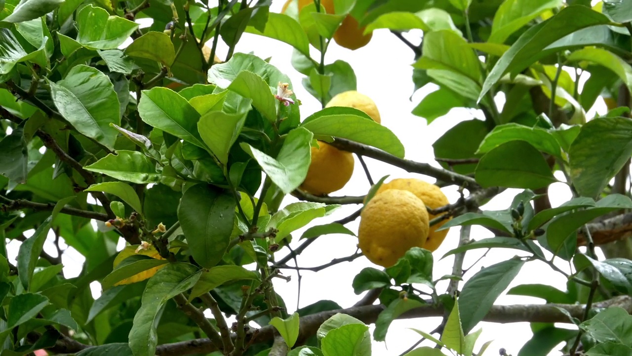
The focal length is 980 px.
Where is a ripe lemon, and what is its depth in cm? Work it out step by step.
Location: (392, 226)
Endpoints: (367, 258), (415, 196)
Size in the image = sqrt((415 - 367)^2 + (258 - 196)^2) = 78 px
Actual size: about 7.6 cm
Distance from the camera = focal length * actual size / size in the image = 980 * 7.6 / 78 = 95.5 cm
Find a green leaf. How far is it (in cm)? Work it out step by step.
Location: (541, 41)
Endpoints: (478, 96), (589, 8)
Size in the image = sqrt((589 - 478)^2 + (96 - 8)^2) = 142 px
Actual size: about 11.9 cm
Distance from the camera = focal length * actual size / size in the image = 980 * 11.9 / 142 = 82.1 cm
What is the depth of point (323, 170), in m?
1.013
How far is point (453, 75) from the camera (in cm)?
112.1
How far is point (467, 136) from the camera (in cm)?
119.7
